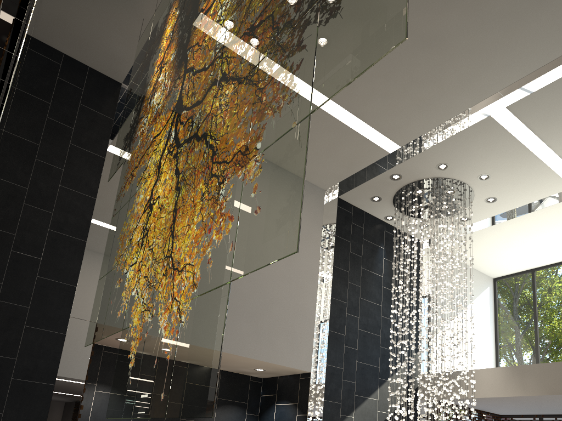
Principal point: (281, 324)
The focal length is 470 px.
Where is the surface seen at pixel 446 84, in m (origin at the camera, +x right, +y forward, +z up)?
(1.96, 5.60, 2.83)

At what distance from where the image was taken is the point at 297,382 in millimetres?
7395

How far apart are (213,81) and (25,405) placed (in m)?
3.78

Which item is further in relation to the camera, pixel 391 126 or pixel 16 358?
pixel 391 126

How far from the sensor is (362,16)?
65.1 inches

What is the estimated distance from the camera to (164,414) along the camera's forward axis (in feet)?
7.25

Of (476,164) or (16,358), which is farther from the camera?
(476,164)

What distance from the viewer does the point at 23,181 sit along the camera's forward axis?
5.18 m

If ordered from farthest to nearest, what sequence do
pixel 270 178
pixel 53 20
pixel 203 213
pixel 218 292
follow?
pixel 53 20 > pixel 203 213 > pixel 218 292 > pixel 270 178

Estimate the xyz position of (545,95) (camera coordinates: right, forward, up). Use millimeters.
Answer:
(3142, 5616, 2714)

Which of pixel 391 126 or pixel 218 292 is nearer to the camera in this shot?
pixel 218 292

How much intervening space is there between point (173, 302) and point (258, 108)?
1.03 m

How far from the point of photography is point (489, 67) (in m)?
5.30

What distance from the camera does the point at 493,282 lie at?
10.9 meters

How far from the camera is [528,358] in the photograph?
9.90 meters

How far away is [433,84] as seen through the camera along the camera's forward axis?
561 centimetres

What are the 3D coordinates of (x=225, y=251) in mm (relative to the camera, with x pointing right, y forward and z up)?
(-244, 2092, 322)

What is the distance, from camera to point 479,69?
5.34 m

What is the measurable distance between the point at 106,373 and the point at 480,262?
7908mm

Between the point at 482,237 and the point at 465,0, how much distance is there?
519 centimetres

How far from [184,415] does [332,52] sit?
1.56 metres

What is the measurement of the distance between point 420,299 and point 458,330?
27.6 inches

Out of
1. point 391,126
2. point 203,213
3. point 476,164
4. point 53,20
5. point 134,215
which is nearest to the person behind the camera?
point 203,213
